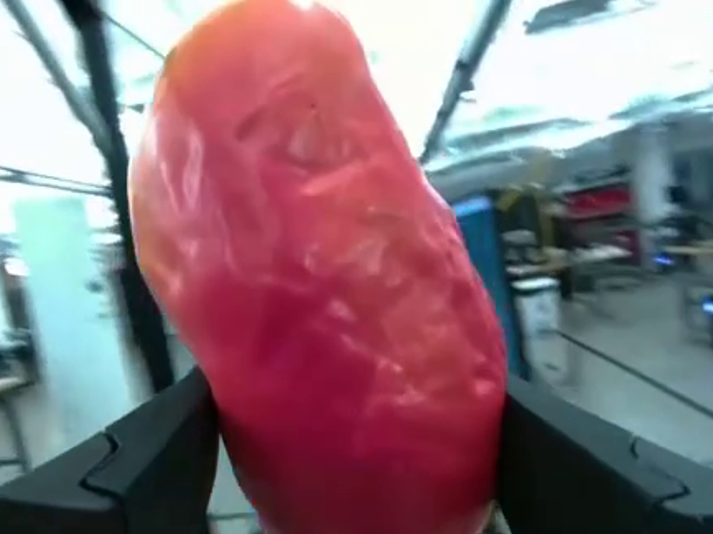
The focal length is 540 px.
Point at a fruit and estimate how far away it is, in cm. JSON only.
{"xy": [323, 295], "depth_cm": 8.0}
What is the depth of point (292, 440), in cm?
8.5
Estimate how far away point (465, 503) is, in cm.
8.8
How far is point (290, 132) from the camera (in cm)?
7.9
